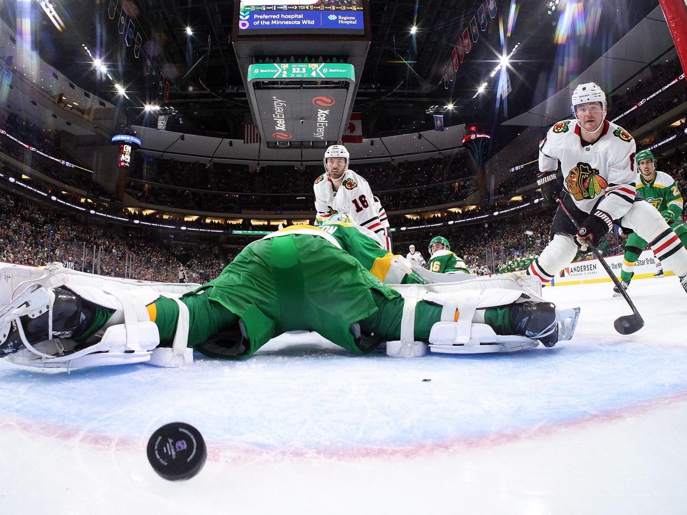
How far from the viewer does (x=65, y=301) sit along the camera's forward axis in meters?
1.24

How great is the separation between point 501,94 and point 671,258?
18.2m

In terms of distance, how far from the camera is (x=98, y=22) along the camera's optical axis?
13.5m

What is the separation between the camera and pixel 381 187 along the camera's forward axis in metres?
27.9

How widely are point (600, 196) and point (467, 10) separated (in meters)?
12.6

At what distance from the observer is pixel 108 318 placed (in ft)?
4.56

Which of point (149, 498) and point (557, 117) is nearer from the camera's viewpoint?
point (149, 498)

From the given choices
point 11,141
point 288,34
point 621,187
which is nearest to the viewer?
point 621,187

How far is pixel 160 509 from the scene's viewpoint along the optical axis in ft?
1.72

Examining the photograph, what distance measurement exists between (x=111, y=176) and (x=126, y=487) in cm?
2663

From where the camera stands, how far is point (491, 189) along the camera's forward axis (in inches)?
989

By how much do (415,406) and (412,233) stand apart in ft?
93.8

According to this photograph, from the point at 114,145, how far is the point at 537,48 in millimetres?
21371

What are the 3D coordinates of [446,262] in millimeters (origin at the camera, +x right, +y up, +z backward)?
(1255, -56, -5102)

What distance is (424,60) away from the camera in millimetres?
16708

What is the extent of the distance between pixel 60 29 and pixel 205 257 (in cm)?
1489

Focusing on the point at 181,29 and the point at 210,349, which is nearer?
the point at 210,349

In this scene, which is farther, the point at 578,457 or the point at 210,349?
the point at 210,349

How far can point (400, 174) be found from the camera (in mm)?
28148

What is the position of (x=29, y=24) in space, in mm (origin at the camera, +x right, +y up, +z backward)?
(-11369, 8454, -14766)

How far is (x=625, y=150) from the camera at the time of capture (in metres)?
3.14

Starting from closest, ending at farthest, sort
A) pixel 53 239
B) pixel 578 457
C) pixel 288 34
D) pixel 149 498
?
pixel 149 498 < pixel 578 457 < pixel 288 34 < pixel 53 239

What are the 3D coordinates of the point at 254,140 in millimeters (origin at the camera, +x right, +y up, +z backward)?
(-4132, 5461, -19217)
